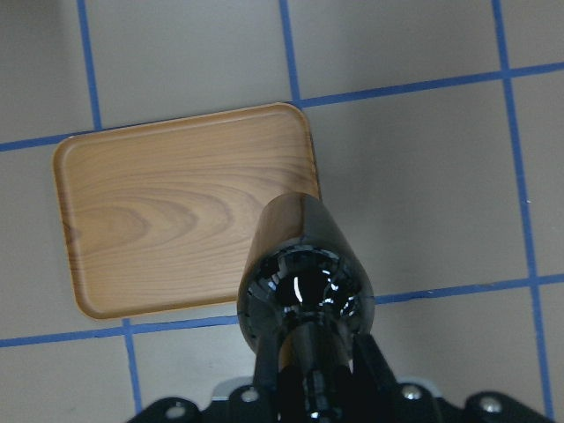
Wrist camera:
Which is further into the scene, point (353, 66) or point (284, 312)? Format: JSON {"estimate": "point (353, 66)"}
how far is point (134, 350) from point (166, 165) in real life
In millimeters, please. Format: JSON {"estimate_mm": 231}
Camera-to-point (166, 165) range? In millimeters, please. Format: JSON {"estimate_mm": 490}
Depth estimate for point (387, 144), please. In millimeters, please. Format: JSON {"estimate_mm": 479}
Camera distance of point (57, 221)? In millimeters, please. Format: JSON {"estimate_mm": 500}
Please determine how far apart point (57, 221) and point (353, 66) are. In millimeters, please. Format: JSON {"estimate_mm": 405}
dist point (387, 144) to point (512, 90)? In millimeters, please. Format: JSON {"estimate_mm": 156}
